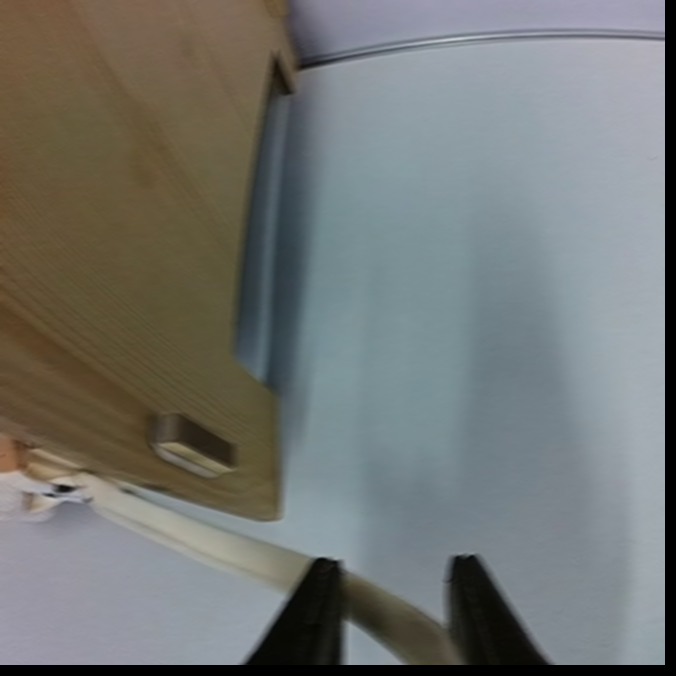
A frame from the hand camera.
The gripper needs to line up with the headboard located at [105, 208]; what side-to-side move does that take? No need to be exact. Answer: Left 3 inches
